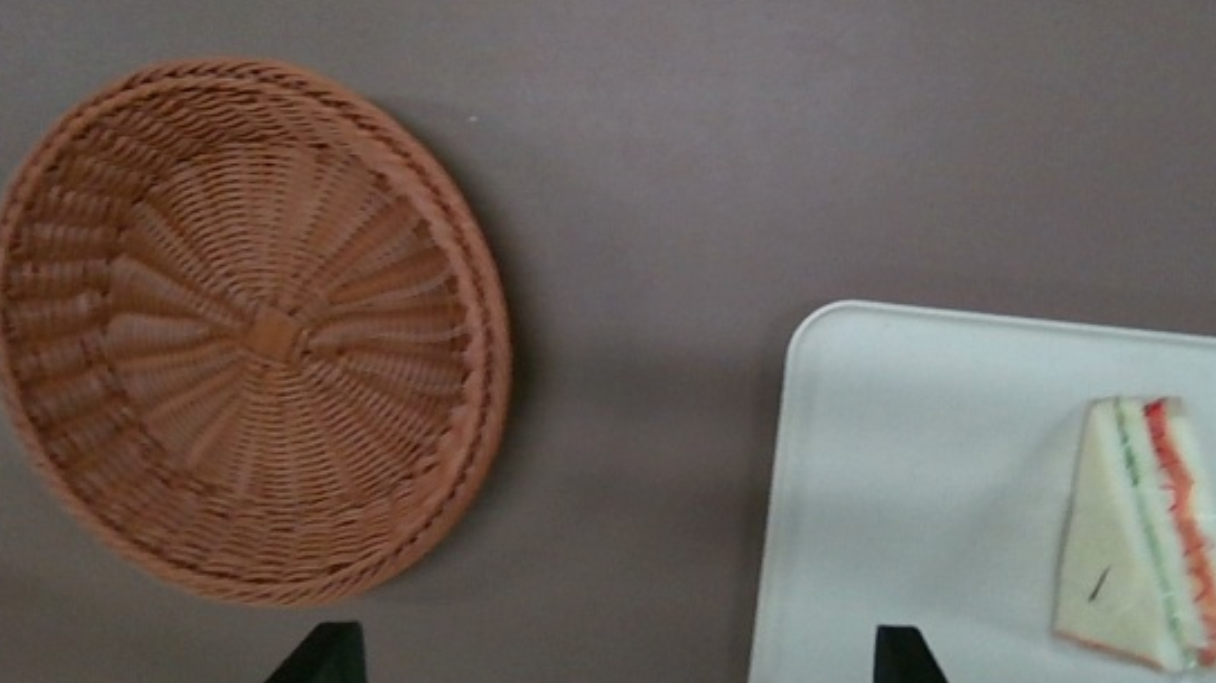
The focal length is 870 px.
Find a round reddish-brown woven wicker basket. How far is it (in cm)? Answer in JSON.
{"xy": [249, 343], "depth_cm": 49.8}
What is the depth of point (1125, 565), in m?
0.470
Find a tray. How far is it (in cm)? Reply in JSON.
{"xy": [932, 424], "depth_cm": 48.9}
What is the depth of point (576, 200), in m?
0.484
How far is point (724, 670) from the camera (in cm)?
52.5
